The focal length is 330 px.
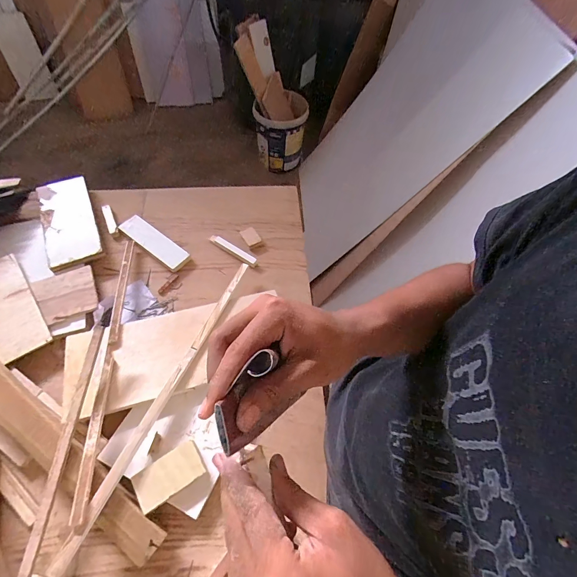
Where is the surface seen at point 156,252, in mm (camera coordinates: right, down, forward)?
(-322, -87, 800)

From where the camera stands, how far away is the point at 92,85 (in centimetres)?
173.7

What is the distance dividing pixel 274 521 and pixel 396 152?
1.293 meters

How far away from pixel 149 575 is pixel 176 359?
13.37 inches

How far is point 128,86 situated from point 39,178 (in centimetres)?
82.2

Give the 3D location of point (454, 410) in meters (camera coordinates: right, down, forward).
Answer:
(0.153, 0.113, 0.303)

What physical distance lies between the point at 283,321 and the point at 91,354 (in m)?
0.508

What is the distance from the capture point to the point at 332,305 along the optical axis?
65.65 inches

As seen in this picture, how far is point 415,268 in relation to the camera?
153.4 centimetres

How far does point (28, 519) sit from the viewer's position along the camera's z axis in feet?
1.770

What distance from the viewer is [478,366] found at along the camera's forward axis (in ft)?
0.911

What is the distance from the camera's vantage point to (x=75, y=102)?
5.879 feet

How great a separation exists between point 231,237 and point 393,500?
0.647m

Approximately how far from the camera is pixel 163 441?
1.935 feet

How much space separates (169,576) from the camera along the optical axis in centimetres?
51.9

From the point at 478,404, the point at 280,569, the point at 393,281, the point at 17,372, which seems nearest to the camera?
the point at 280,569

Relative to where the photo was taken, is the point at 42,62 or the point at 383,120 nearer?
the point at 383,120

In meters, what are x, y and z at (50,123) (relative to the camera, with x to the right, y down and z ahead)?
(-1.345, -0.932, 1.861)

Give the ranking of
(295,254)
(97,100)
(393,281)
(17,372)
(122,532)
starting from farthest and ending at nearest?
(97,100) > (393,281) > (295,254) > (17,372) > (122,532)

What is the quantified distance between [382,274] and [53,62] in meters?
2.243

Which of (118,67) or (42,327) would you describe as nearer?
(42,327)

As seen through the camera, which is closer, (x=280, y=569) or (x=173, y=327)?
(x=280, y=569)

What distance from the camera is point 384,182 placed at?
1.423 meters
